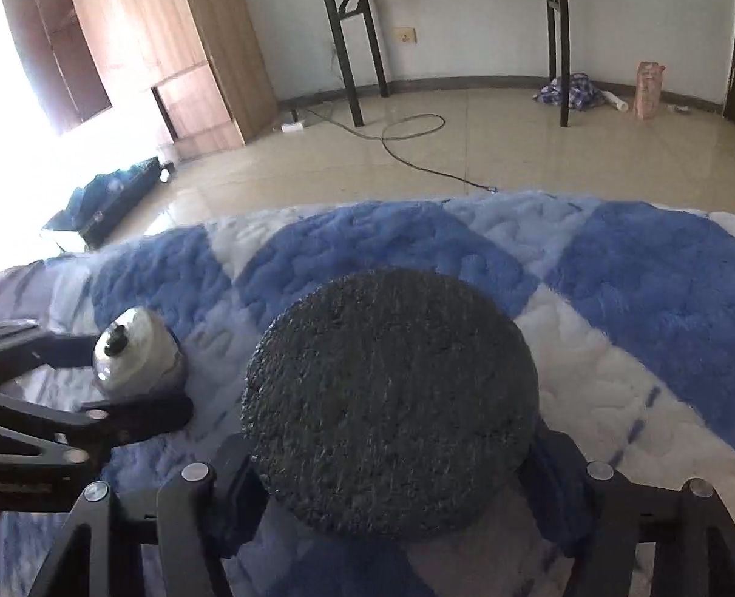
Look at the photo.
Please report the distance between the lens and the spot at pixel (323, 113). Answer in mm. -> Somewhere near 1654 mm.
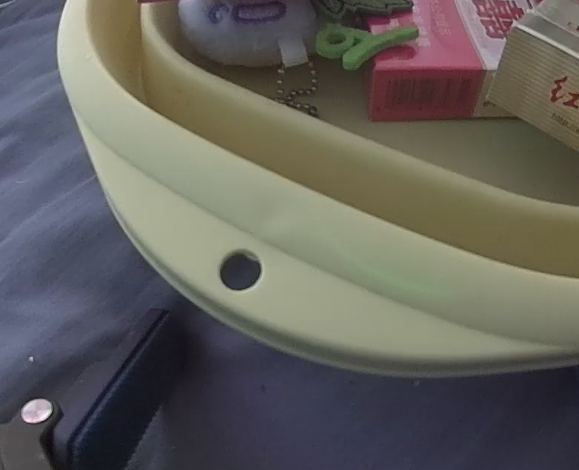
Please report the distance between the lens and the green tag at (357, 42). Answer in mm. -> Somewhere near 117 mm.
